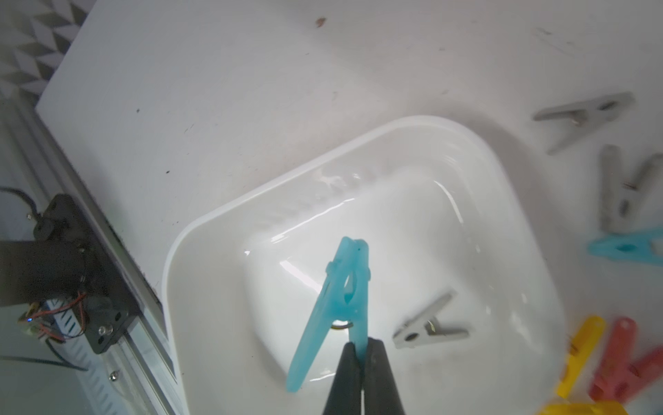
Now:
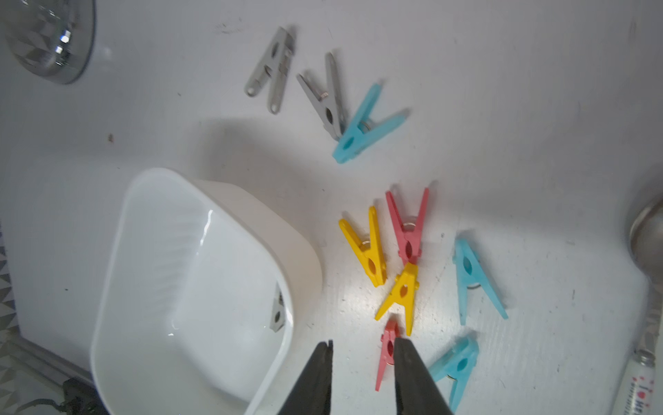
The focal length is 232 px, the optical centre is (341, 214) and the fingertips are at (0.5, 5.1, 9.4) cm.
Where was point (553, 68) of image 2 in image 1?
out of view
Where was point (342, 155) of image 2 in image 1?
[609, 252]
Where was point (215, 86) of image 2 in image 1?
[494, 76]
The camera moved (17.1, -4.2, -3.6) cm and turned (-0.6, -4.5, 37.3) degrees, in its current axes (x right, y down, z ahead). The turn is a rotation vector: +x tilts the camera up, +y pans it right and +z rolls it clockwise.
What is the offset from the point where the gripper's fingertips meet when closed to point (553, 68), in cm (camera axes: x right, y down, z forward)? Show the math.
Match in image 1: out of view, so can't triangulate
Depth ≈ 13.5 cm
Right of the camera ≈ 12.3 cm
Down from the camera ≈ -7.9 cm
From the fingertips = (right, down, depth) - fingertips = (12.3, -7.9, 13.5) - (0.5, 5.1, 9.4) = (11.8, -13.0, 4.1) cm
Would the fingertips close on that exact spot? no
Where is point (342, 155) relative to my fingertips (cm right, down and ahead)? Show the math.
Match in image 1: (609, 252)
Lens distortion: small
Corrected for the turn = (609, 252) rotated by (0.6, 4.5, -37.3) degrees = (619, 60)
Parallax in x = 619 - 342 = 277 px
Pixels from centre = 619 - 341 = 278 px
Depth = (focal length * move right - pixels from centre * move ahead) / parallax = (232 * 17.1 - 278 * (-3.6)) / 277 = (3967.2 - (-1000.8)) / 277 = 4968 / 277 = 17.9 cm
Right of the camera ≈ 0.1 cm
Down from the camera ≈ -4.2 cm
From the fingertips = (right, down, depth) - fingertips = (0.1, -4.2, 17.9) - (0.5, 5.1, 9.4) = (-0.4, -9.3, 8.5) cm
Would the fingertips close on that exact spot? no
